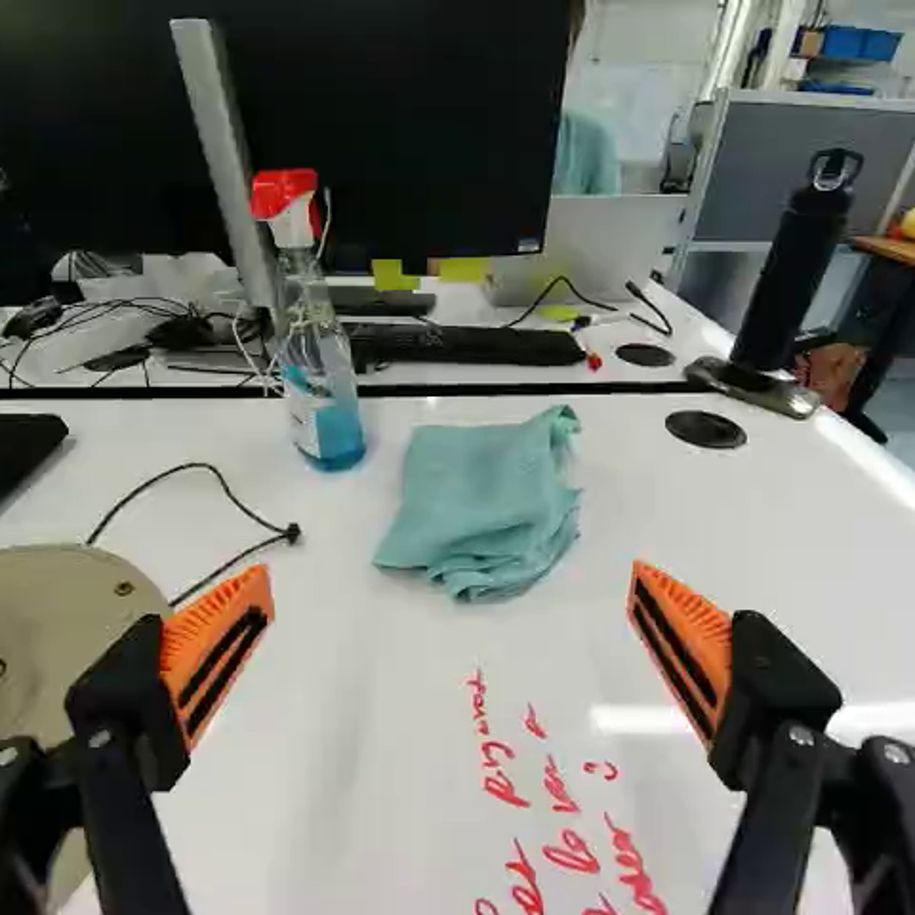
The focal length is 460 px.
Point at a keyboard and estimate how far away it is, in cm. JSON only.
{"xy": [378, 344], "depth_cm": 68.5}
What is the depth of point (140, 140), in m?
0.540
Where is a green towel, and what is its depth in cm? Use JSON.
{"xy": [485, 523], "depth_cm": 34.2}
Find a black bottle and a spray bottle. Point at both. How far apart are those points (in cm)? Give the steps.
Black bottle: pixel (814, 220), depth ≈ 56.3 cm
Spray bottle: pixel (315, 351), depth ≈ 42.1 cm
Difference in the image plane ≈ 62.0 cm
Depth difference = 56.3 − 42.1 = 14.2 cm
Distance = √(difference in the image plane² + depth difference²) = √(62.0² + 14.2²) = 63.6 cm
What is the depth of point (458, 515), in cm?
35.7
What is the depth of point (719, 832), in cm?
23.0
